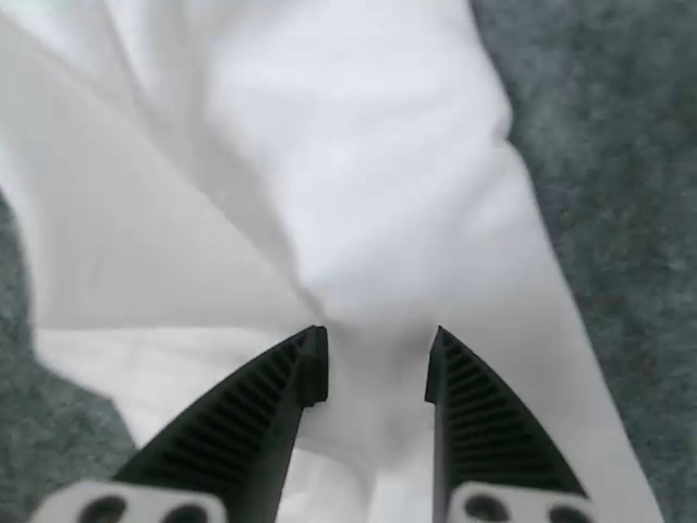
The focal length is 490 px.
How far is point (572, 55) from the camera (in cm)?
11.7
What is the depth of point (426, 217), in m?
0.12
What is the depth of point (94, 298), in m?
0.13
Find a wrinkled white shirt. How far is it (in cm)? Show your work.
Pixel: (328, 185)
Edge pixels: (26, 261), (557, 261)
Size in pixels = 557 - 26 = 531 px
True size ≈ 13.9 cm
Depth = focal length * true size / size in pixels = 490 * 13.9 / 531 = 12.8 cm
